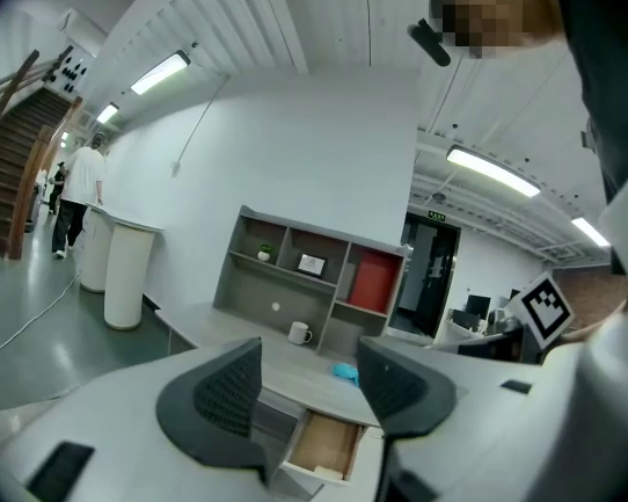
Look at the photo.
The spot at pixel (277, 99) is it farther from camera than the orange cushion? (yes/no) I can't answer that: there isn't an orange cushion in the photo.
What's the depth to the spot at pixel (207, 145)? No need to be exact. It's about 1.3 m away.
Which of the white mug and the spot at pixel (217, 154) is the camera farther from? The spot at pixel (217, 154) is deeper.
